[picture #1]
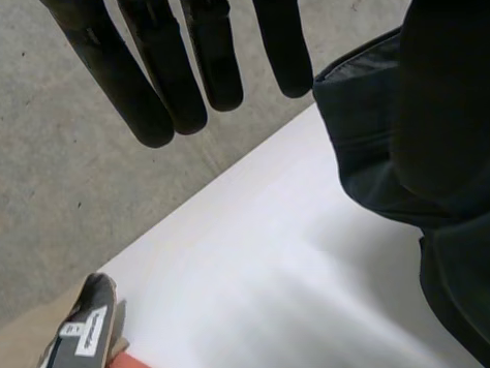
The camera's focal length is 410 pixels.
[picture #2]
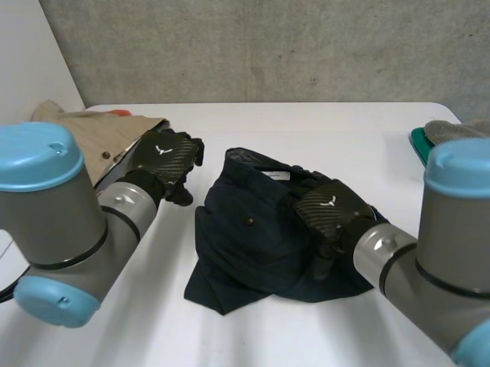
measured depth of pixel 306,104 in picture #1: 77.6 cm
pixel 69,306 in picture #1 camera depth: 44.3 cm
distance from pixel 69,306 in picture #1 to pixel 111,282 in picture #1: 4.7 cm
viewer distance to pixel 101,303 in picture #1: 43.1 cm
